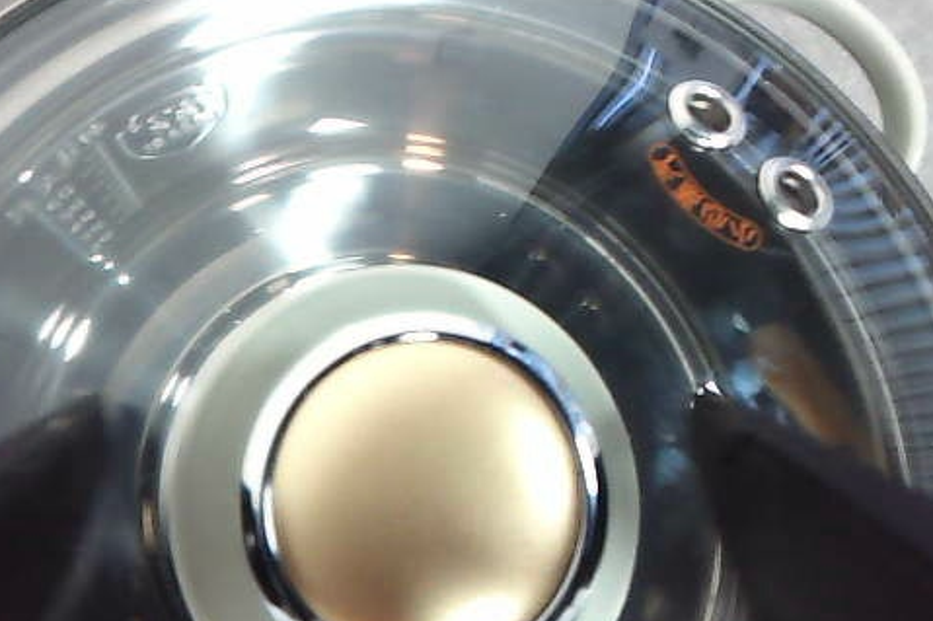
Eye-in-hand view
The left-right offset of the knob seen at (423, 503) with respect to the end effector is three millimetres to the right.
